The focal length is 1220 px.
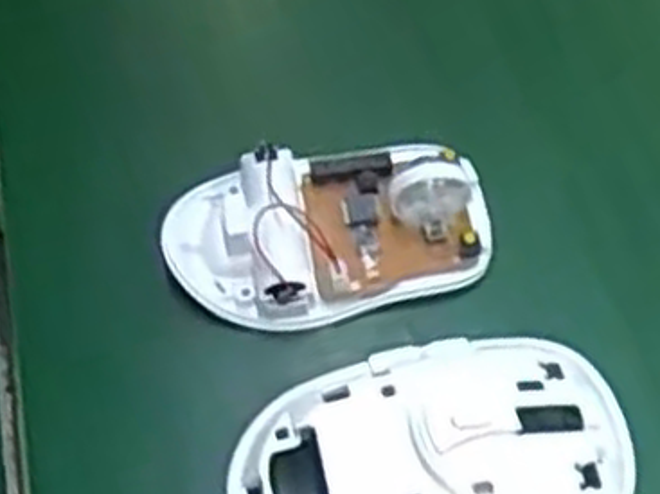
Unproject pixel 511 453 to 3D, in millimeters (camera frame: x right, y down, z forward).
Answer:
(47, 53, 316)

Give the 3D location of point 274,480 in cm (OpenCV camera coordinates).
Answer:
(-1.4, 6.1, 32.6)

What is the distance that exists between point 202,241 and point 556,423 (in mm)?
122

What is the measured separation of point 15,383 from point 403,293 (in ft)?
0.385

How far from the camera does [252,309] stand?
36.5cm

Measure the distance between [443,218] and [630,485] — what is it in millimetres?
95

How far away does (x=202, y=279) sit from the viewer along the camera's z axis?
370mm

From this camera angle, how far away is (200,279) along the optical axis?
0.370m

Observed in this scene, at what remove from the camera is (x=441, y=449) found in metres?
0.311

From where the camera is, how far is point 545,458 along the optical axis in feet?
1.045

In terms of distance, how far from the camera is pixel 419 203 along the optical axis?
36.8cm

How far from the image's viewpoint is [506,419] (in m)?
0.320

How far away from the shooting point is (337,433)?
32.1 centimetres

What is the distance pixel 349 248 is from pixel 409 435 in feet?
0.241

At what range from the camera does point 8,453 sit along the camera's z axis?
13.96 inches

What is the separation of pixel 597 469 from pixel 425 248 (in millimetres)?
85

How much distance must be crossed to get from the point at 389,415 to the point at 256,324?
6.0 centimetres

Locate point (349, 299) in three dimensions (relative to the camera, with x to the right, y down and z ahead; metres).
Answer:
(0.006, 0.015, 0.365)
